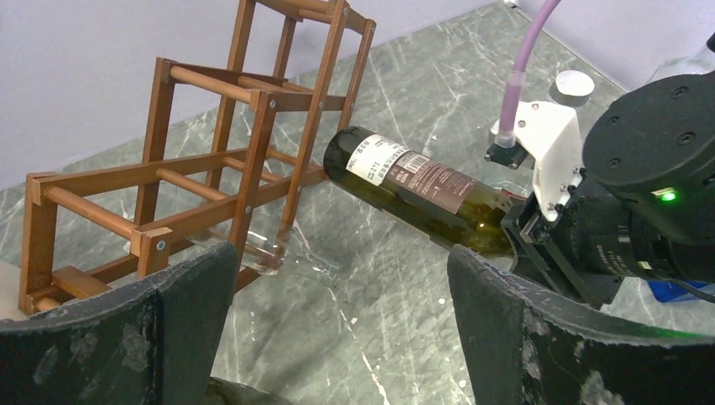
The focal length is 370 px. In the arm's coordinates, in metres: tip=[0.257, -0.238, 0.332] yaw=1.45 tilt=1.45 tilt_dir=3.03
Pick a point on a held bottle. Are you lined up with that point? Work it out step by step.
Held bottle: at (412, 191)
Spot straight below the gripper: (356, 369)
Offset right in the image ≈ 0.055 m
Offset up in the image ≈ 0.136 m
Image right, in the arm's axes = (cos(yaw), sin(yaw)) = (cos(1.45), sin(1.45)) = (0.121, 0.993)
Image up, in the arm's axes = (-sin(yaw), cos(yaw)) = (-0.993, 0.121)
Move = offset right × image right + offset up × image up = 0.055 × (0.121, 0.993) + 0.136 × (-0.993, 0.121) = (-0.128, 0.071) m
Goal = tip + move = (0.257, -0.238) + (-0.128, 0.071) = (0.129, -0.167) m
Distance to move = √((-0.128)² + 0.071²) = 0.146 m
Lined up (within 0.02 m)? 0.146 ≥ 0.02, so no
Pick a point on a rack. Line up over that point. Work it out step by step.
Rack: at (254, 152)
Spot straight below the gripper: (356, 369)
Offset right in the image ≈ -0.093 m
Offset up in the image ≈ 0.155 m
Image right, in the arm's axes = (cos(yaw), sin(yaw)) = (cos(1.45), sin(1.45)) = (0.121, 0.993)
Image up, in the arm's axes = (-sin(yaw), cos(yaw)) = (-0.993, 0.121)
Move = offset right × image right + offset up × image up = -0.093 × (0.121, 0.993) + 0.155 × (-0.993, 0.121) = (-0.165, -0.074) m
Goal = tip + move = (0.257, -0.238) + (-0.165, -0.074) = (0.092, -0.312) m
Distance to move = √((-0.165)² + (-0.074)²) = 0.181 m
Lined up already (within 0.02 m)? 0.181 ≥ 0.02, so no
